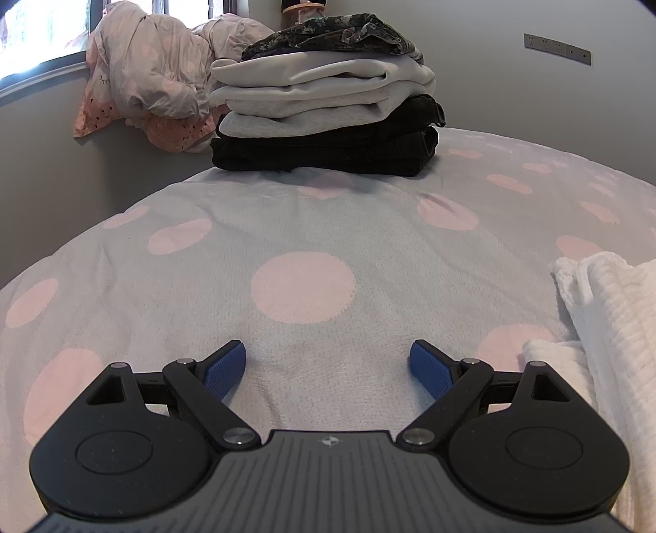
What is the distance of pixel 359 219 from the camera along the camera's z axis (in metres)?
0.278

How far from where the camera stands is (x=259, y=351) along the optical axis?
6.14 inches

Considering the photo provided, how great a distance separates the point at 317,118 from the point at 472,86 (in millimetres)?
1649

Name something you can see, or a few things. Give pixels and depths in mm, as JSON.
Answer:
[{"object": "bedspread", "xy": [303, 287], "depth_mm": 200}, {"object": "crumpled pink duvet", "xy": [156, 74], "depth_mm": 677}]

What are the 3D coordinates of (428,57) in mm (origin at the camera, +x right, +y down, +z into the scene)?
(588, -1334, 1445)

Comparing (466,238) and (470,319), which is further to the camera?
(466,238)

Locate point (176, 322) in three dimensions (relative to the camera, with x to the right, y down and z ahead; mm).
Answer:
(-100, 30, 175)

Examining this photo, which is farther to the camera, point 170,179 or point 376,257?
point 170,179

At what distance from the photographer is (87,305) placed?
0.186 metres

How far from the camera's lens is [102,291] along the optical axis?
0.202 meters

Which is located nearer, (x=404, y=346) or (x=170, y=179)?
(x=404, y=346)

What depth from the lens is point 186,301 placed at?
0.192m

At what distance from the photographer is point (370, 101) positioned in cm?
30.5

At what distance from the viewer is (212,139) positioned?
1.454 ft

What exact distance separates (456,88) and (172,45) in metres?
1.535

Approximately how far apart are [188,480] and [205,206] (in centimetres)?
34.7

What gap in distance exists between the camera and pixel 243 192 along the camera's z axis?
0.366 meters

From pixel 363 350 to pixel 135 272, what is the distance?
205mm
